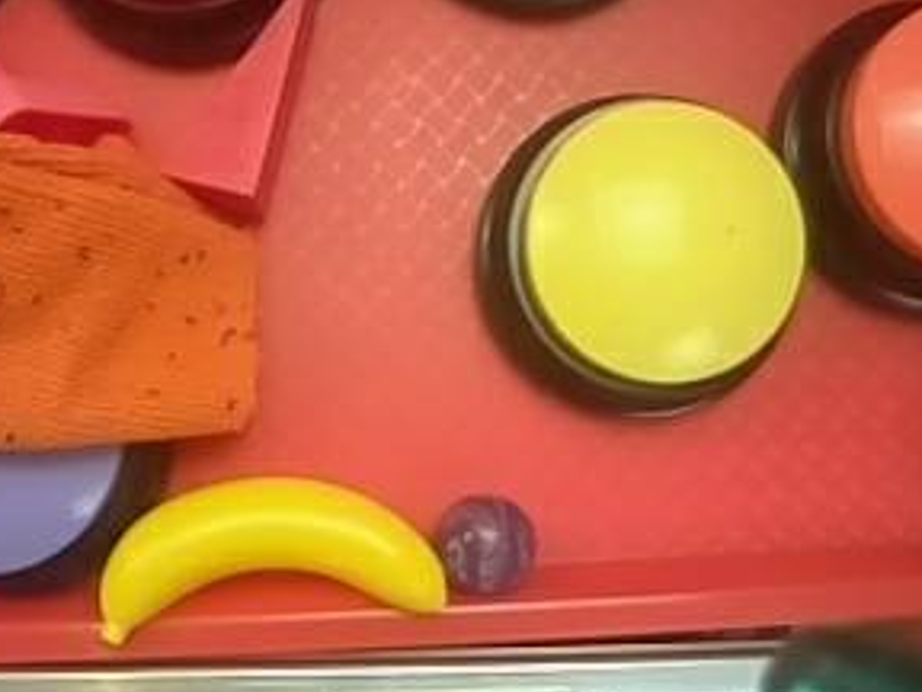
Question: Which way should the wrist shift in the image, left or right, to go from hovering above the dark-purple ball to hovering above the toy banana?
Answer: Left

Question: Where would the toy banana land, top or bottom, once the image is given a quarter-turn clockwise?
Answer: Top

